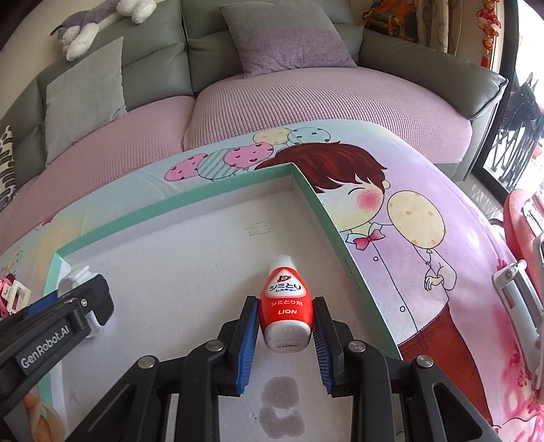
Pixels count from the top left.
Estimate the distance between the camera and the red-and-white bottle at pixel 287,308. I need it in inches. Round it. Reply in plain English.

Along the camera's viewing axis, the red-and-white bottle at pixel 287,308 is 4 inches out.

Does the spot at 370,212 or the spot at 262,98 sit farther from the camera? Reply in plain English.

As for the spot at 370,212 and the spot at 262,98, the farther away is the spot at 262,98.

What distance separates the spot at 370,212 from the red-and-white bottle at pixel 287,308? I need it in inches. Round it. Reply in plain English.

The estimated distance from the red-and-white bottle at pixel 287,308 to the spot at 370,212 is 5 inches.

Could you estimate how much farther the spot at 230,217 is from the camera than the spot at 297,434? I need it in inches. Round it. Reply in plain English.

Compared with the spot at 297,434, the spot at 230,217 is farther from the lens by 5 inches.

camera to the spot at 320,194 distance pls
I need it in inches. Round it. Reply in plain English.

The spot at 320,194 appears at a camera distance of 8 inches.

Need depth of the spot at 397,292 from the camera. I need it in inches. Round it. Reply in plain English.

In camera coordinates, the spot at 397,292 has a depth of 5 inches.

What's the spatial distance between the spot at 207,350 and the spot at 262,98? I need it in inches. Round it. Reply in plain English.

The actual distance between the spot at 207,350 and the spot at 262,98 is close to 18 inches.

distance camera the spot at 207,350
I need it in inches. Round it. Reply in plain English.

From the viewpoint of this photo, the spot at 207,350 is 3 inches away.

